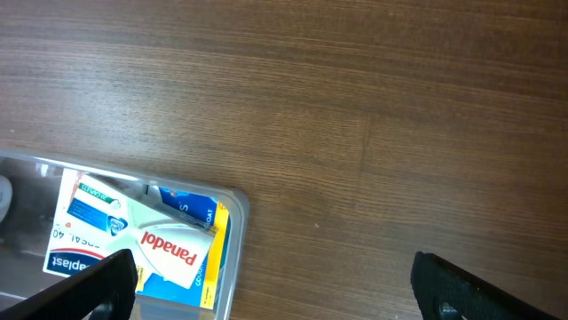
(1) Left or right: which way must the jaws travel to line up with the container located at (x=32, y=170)?
Solution: Left
(2) Tell me how much farther the gripper must advance to line up with the container. No need to be exact. Say it as you would aloud.
Solution: Twenty-one centimetres
